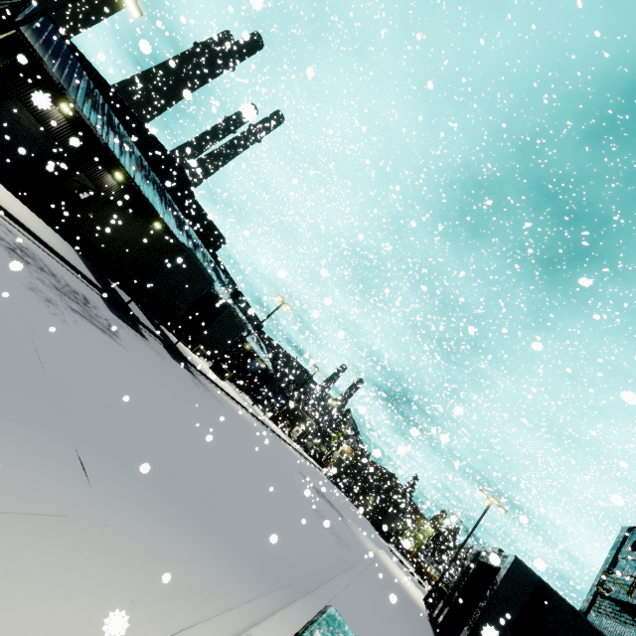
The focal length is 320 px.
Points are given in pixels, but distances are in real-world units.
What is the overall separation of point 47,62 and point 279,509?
77.4 ft

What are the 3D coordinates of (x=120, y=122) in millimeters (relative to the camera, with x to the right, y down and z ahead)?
(-14732, -14584, 23750)

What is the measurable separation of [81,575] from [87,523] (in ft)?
2.28

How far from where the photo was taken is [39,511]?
3.23 m

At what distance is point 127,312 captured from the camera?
17.0 m

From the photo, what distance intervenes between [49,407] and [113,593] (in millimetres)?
2903

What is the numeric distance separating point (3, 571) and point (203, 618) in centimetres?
249

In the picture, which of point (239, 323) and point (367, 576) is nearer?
point (367, 576)

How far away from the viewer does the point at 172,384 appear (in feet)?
43.1

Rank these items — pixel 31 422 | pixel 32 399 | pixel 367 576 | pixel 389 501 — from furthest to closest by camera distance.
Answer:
pixel 389 501, pixel 367 576, pixel 32 399, pixel 31 422

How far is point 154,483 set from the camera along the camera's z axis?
221 inches

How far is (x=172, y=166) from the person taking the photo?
27.7 meters

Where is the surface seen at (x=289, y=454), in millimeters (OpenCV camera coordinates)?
(-2892, 13951, 32469)

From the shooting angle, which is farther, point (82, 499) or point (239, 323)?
point (239, 323)

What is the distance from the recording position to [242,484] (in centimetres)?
1012

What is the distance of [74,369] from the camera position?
6.54 meters

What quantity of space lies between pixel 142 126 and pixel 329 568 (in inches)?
1206

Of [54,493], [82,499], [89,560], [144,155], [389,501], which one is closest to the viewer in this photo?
[89,560]

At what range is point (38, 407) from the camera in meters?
4.57

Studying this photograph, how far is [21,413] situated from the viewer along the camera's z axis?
4172 mm

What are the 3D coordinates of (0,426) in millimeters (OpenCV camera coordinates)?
(-3688, 1264, 3693)

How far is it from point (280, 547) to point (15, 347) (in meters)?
7.57

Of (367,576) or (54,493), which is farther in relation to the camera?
(367,576)
